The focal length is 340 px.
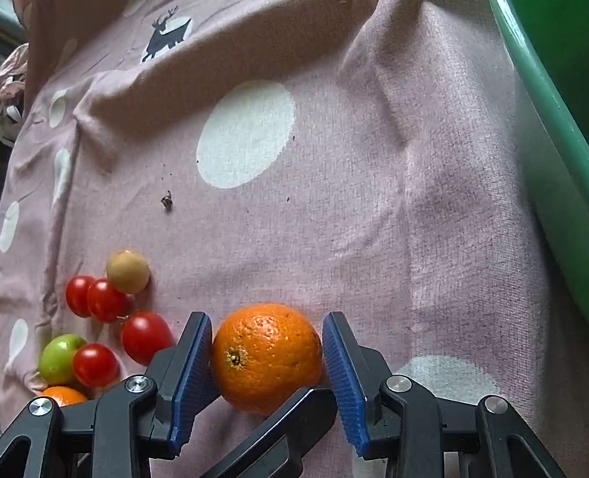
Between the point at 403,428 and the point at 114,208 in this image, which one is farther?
the point at 114,208

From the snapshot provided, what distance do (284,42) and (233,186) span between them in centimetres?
9.1

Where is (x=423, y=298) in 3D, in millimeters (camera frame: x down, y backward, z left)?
(19, -104, -42)

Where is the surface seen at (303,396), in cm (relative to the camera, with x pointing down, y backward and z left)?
(4.5, -9.0, -0.3)

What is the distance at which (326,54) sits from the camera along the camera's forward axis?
0.168 meters

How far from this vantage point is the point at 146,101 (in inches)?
8.33

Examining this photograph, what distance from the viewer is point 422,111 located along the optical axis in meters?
0.120

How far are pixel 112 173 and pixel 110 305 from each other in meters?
0.112

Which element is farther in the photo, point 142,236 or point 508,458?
point 142,236

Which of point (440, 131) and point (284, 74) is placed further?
point (284, 74)

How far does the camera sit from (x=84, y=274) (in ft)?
0.713

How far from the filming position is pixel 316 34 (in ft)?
0.541

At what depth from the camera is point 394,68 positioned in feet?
0.422

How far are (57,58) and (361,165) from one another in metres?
0.604

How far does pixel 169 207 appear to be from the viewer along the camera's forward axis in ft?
0.645

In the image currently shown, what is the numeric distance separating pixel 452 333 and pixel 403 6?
134mm

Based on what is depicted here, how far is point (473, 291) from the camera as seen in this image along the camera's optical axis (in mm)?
88

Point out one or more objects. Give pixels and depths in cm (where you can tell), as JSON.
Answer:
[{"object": "orange", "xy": [267, 355], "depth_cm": 10.3}, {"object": "green bowl", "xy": [559, 165]}]
